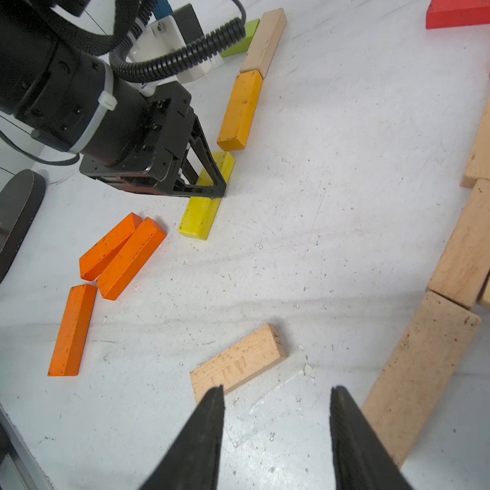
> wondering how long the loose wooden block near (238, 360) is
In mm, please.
around 77 mm
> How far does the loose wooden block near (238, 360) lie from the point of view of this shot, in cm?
About 20.1 cm.
